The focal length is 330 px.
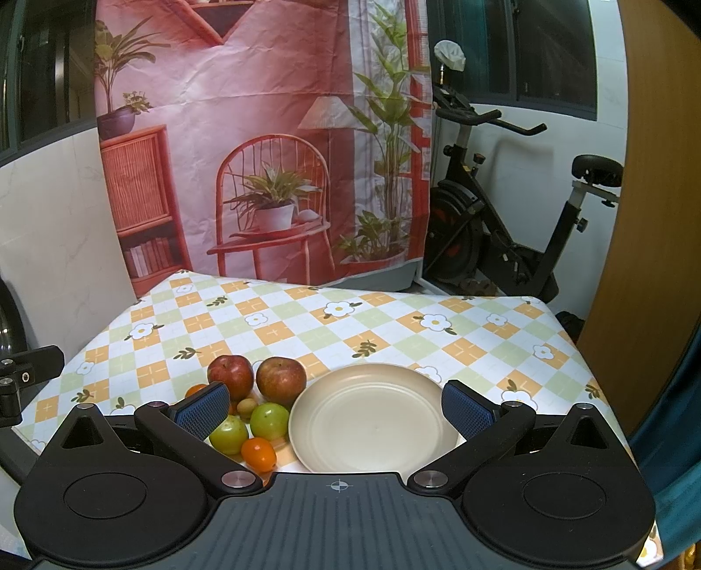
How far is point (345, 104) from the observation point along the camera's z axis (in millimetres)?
1011

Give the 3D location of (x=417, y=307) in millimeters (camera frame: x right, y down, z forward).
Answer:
(158, 1, 619)

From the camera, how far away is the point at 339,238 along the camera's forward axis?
1268mm

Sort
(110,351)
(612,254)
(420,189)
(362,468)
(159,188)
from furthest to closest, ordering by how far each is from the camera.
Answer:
(420,189) → (159,188) → (612,254) → (110,351) → (362,468)

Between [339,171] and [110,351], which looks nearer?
[110,351]

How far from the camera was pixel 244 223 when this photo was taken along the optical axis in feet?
3.430

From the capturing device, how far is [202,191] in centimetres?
92.1

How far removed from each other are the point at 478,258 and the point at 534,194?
1.403 feet

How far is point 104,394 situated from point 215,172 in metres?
0.750

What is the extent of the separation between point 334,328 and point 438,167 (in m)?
1.216

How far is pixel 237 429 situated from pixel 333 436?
0.113 meters

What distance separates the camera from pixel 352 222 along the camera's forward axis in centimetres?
126.4

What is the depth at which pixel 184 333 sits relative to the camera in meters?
0.565

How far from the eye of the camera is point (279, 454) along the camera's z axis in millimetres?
350

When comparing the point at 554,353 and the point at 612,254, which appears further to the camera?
the point at 612,254

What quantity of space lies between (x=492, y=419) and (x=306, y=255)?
1167mm

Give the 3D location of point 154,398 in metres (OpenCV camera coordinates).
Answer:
(-0.271, 0.137, 0.421)

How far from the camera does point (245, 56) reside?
768 millimetres

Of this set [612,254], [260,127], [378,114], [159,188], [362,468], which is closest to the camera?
[362,468]

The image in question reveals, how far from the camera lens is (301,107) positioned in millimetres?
946

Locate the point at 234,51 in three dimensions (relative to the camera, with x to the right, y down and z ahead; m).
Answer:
(-0.313, -0.788, 0.744)

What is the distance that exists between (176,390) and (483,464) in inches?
18.63
